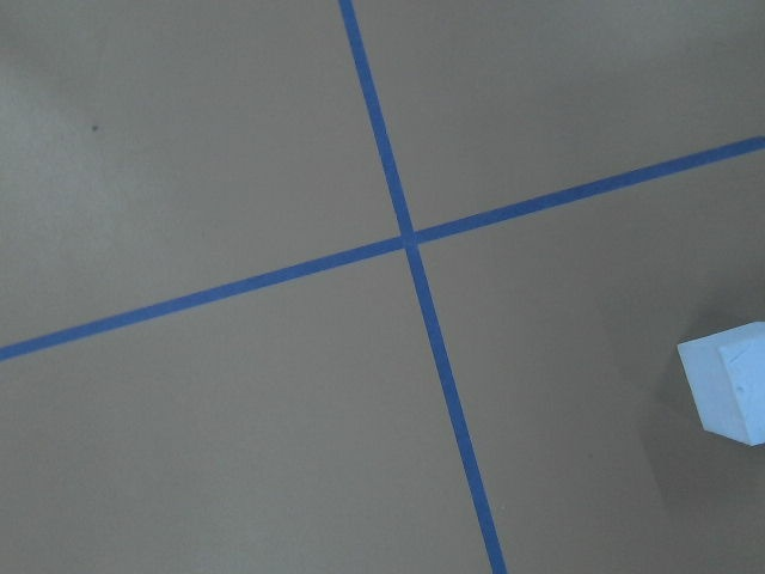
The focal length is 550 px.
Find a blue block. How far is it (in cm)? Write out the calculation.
Position in the image: (723, 364)
Endpoints: (721, 333), (721, 434)
Size in pixels = 434 − 333 = 101 px
True size ≈ 6.7 cm
Distance from the camera = focal length × true size / size in pixels = 550 × 6.7 / 101 = 36.5 cm
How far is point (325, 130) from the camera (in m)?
0.425
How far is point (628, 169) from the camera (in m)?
0.406
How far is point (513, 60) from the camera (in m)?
0.418
